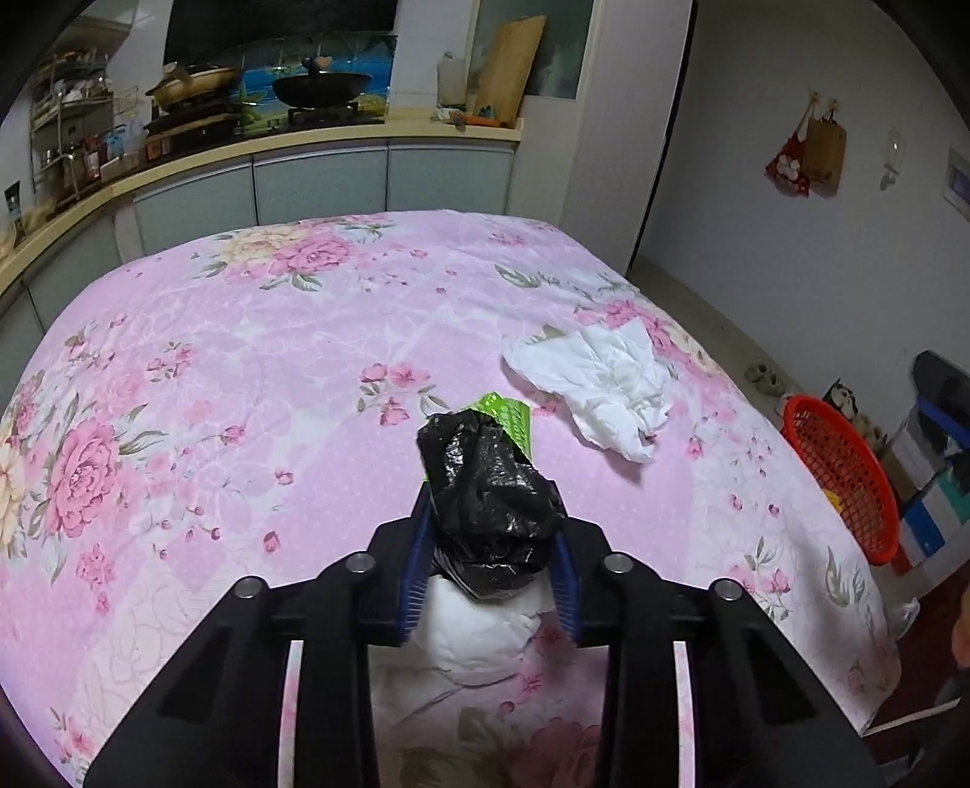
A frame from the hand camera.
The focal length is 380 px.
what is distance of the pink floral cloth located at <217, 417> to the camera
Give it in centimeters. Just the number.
16.5
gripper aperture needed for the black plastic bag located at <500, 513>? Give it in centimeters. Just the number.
3.4
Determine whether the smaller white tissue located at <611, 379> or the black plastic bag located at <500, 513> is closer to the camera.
black plastic bag
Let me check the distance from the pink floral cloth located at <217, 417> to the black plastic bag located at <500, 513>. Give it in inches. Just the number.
6.5
